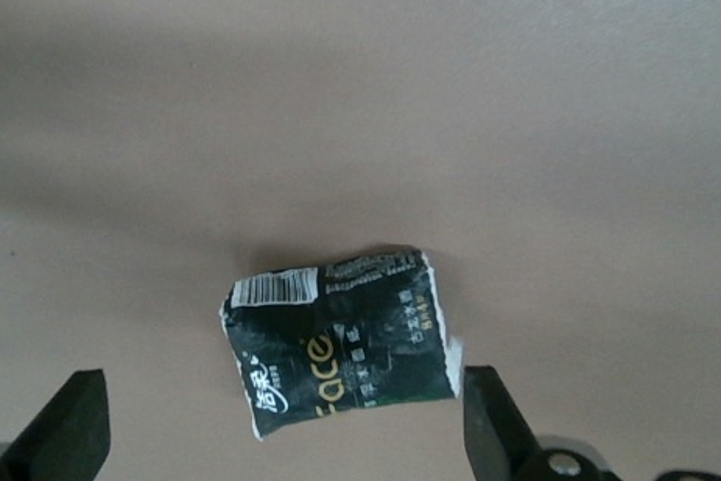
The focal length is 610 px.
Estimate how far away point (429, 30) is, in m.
0.202
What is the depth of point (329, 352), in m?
0.194
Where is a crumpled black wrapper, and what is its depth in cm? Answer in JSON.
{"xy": [341, 341], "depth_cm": 19.3}
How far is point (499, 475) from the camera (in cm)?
11.7
